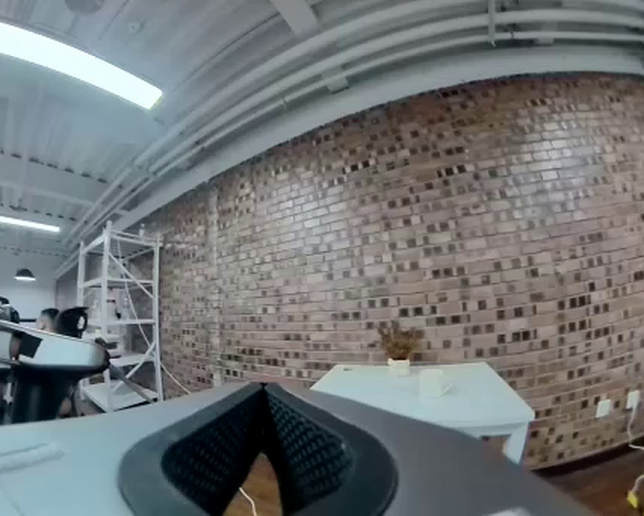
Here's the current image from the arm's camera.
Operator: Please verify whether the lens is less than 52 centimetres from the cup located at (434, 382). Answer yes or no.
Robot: No
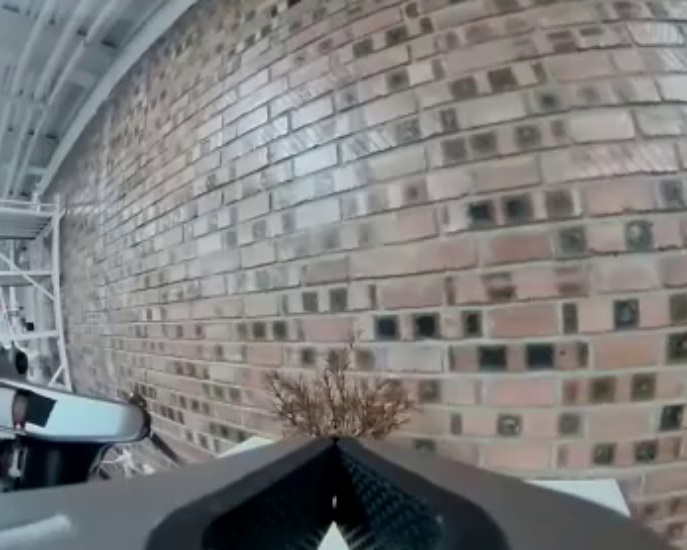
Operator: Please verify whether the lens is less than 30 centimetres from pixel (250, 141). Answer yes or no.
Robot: No
